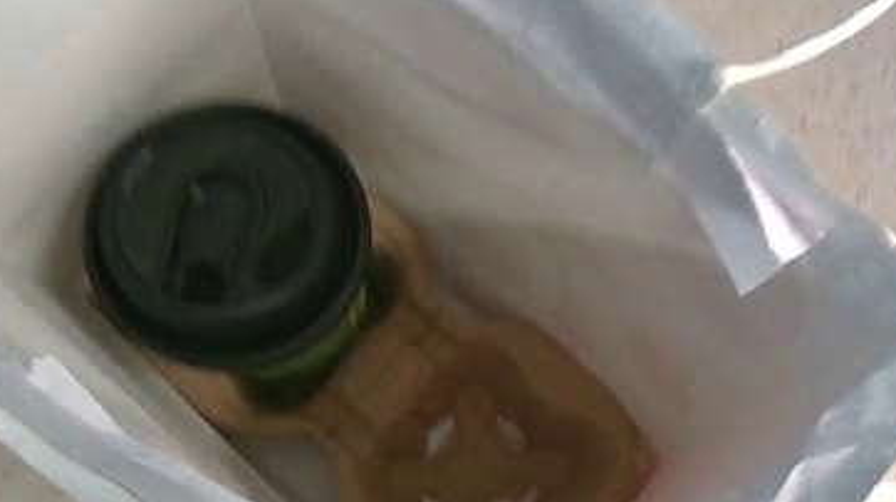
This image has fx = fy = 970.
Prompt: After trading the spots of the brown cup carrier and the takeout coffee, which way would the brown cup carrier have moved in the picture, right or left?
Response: Left

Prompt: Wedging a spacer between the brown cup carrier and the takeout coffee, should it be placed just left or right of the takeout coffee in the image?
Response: Right

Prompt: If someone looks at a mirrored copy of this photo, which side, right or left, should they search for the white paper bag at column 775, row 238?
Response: Left

